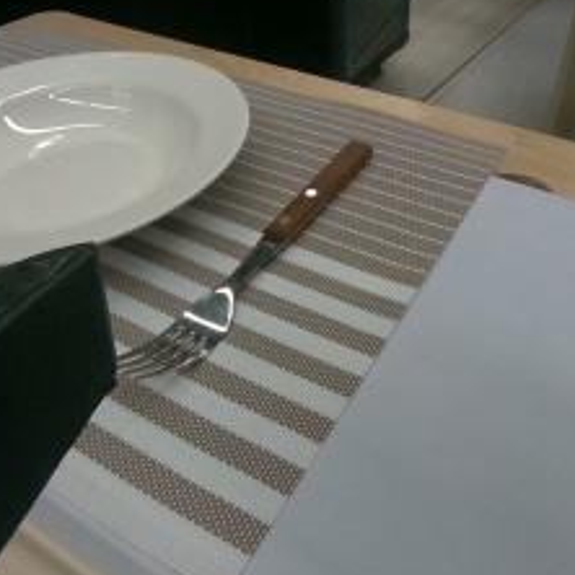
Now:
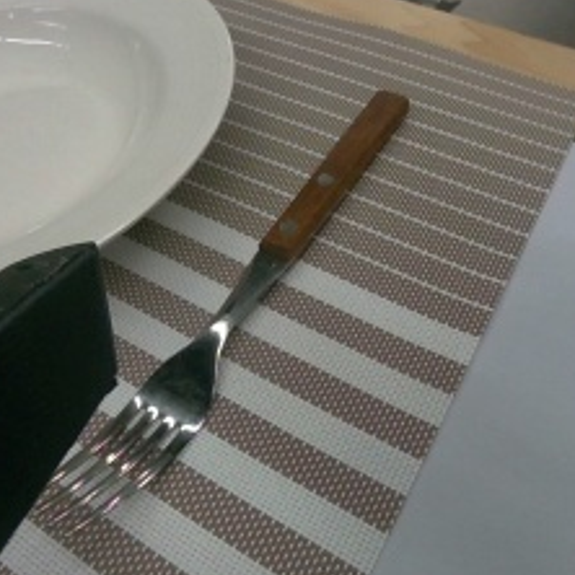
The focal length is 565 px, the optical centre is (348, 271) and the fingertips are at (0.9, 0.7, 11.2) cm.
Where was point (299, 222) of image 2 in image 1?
[291, 216]
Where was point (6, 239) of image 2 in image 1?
[70, 227]
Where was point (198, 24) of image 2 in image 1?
[224, 95]
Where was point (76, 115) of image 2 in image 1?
[133, 155]
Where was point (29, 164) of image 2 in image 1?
[100, 183]
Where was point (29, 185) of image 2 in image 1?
[99, 195]
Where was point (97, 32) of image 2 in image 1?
[153, 101]
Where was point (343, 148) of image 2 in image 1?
[322, 175]
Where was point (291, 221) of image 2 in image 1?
[285, 216]
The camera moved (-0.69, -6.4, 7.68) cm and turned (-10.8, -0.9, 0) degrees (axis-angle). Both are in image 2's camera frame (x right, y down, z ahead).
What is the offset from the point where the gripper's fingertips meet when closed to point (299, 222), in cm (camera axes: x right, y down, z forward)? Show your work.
Match in image 1: (291, 216)
Lens distortion: small
Corrected for the turn = (291, 216) rotated by (10.8, 0.9, 0) degrees = (298, 105)
Shift in y = 105 - 222 = -117 px
Pixels from centre = 105 - 271 = -166 px
Depth = (focal length * move down - pixels from centre * move ahead) / shift = (565 * (-6.4) - (-166) * 7.68) / (-117) = (-3616 - (-1274.88)) / (-117) = -2341.12 / (-117) = 20.0 cm
Right of the camera = (x - centre x) * depth / focal length = (299 - 348) * 20.0 / 565 = -1.7 cm
Down from the camera = (y - centre y) * depth / focal length = (222 - 271) * 20.0 / 565 = -1.7 cm
From the fingertips = (right, down, depth) - fingertips = (-1.7, -1.7, 20.0) - (0.9, 0.7, 11.2) = (-2.6, -2.4, 8.8) cm
Would the fingertips close on that exact spot? no
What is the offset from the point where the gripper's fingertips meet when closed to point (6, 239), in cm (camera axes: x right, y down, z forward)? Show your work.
Match in image 1: (70, 227)
Lens distortion: small
Corrected for the turn = (70, 227) rotated by (10.8, 0.9, 0) degrees = (72, 118)
Shift in y = 118 - 239 = -121 px
Pixels from centre = 118 - 271 = -153 px
Depth = (focal length * move down - pixels from centre * move ahead) / shift = (565 * (-6.4) - (-153) * 7.68) / (-121) = (-3616 - (-1175.04)) / (-121) = -2440.96 / (-121) = 20.2 cm
Right of the camera = (x - centre x) * depth / focal length = (6 - 348) * 20.2 / 565 = -12.2 cm
Down from the camera = (y - centre y) * depth / focal length = (239 - 271) * 20.2 / 565 = -1.1 cm
From the fingertips = (right, down, depth) - fingertips = (-12.2, -1.1, 20.2) - (0.9, 0.7, 11.2) = (-13.1, -1.8, 9.0) cm
Would the fingertips close on that exact spot? no
